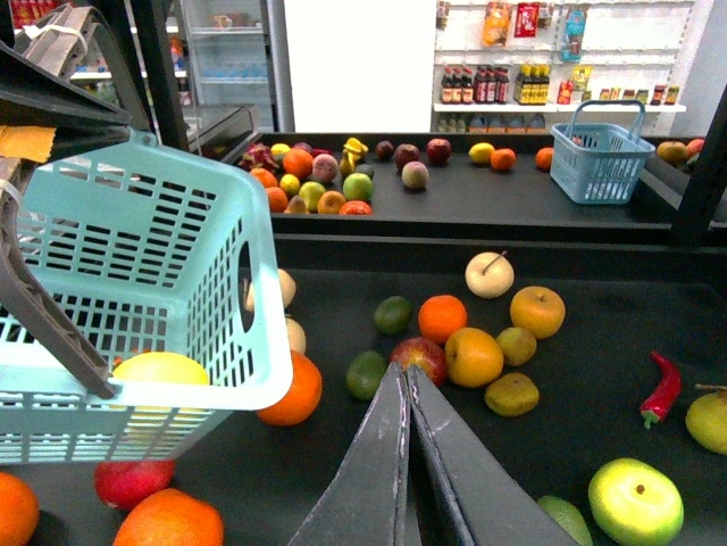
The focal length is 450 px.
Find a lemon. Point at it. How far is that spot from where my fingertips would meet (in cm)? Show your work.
Where the fingertips would meet: pixel (399, 380), depth ≈ 10.0 cm
Lemon: pixel (514, 395), depth ≈ 60.7 cm
Ahead = object depth − fingertip depth = 60.7 − 10.0 = 50.7 cm
Right of the fingertips ≈ 19.4 cm
Down from the fingertips ≈ 13.5 cm
Total distance = √(ahead² + right² + down²) = √(50.7² + 19.4² + 13.5²) = 55.9 cm
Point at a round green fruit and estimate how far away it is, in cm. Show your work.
Position in the image: (367, 369)
Edge pixels: (354, 397), (375, 351)
Span in the image = √((375 − 354)² + (397 − 351)²) = 51 px
Actual span ≈ 7.4 cm
Distance from the camera = focal length × actual span / span in the image = 450 × 7.4 / 51 = 65.3 cm
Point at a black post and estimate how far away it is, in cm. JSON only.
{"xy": [702, 193], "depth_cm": 85.4}
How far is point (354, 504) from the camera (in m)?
0.06
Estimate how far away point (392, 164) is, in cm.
150.0
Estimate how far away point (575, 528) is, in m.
0.44
